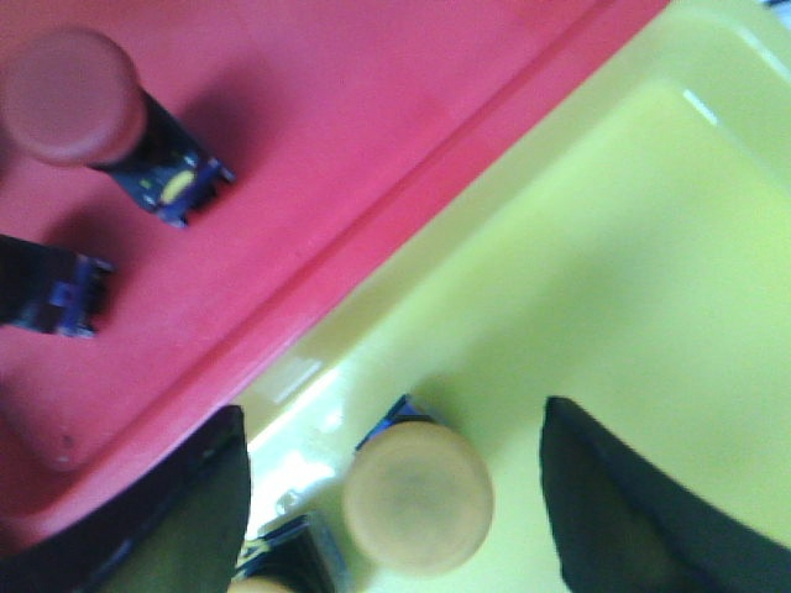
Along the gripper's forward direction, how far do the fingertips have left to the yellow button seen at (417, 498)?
0.027 m

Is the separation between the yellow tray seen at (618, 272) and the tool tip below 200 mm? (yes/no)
yes

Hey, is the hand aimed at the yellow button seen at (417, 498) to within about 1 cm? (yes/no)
no

